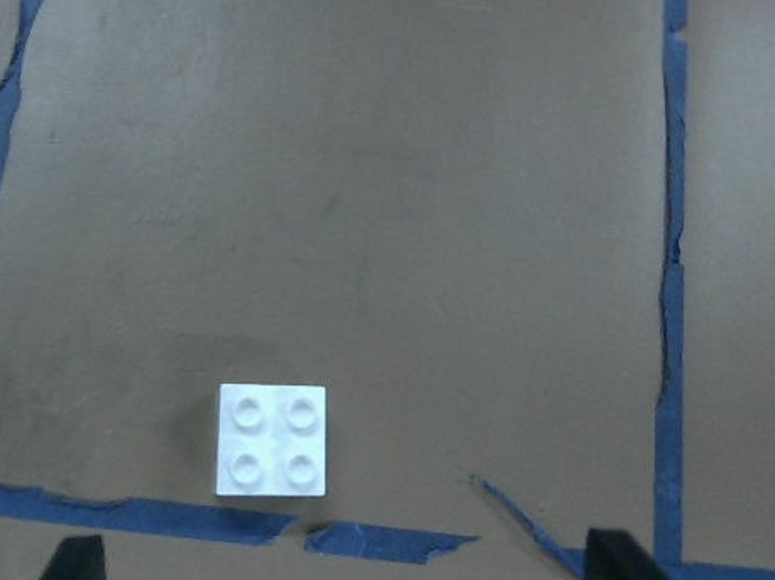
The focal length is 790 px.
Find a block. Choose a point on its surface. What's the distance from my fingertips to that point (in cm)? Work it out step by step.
Where the fingertips would meet: at (340, 552), depth ≈ 16.0 cm
Block: at (273, 425), depth ≈ 23.1 cm
Ahead = object depth - fingertip depth = 23.1 - 16.0 = 7.1 cm
Right of the fingertips ≈ -1.5 cm
Down from the fingertips ≈ -1.2 cm
Distance = √(ahead² + right² + down²) = √(7.1² + (-1.5)² + (-1.2)²) = 7.4 cm
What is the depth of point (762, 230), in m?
0.291
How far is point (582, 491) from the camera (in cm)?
26.0
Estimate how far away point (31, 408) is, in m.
0.243
